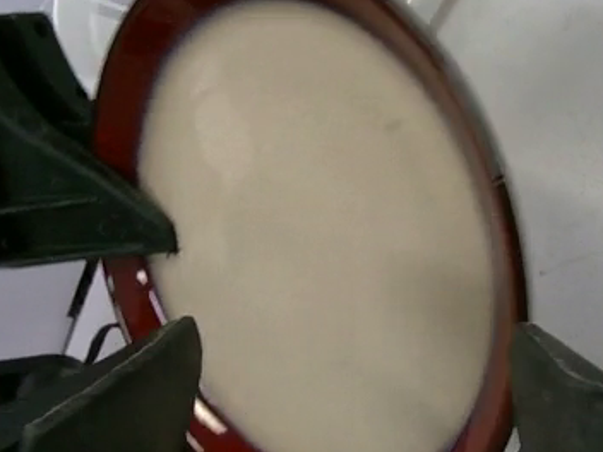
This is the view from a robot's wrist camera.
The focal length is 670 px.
distance camera to the spot at (343,382): 22 centimetres
the spot at (278,447) depth estimate: 24 centimetres
the spot at (225,168) distance from viewpoint: 25 centimetres
more distant: the spot at (310,36) or the spot at (55,379): the spot at (55,379)
depth separation the spot at (471,154) to the spot at (370,180): 4 centimetres
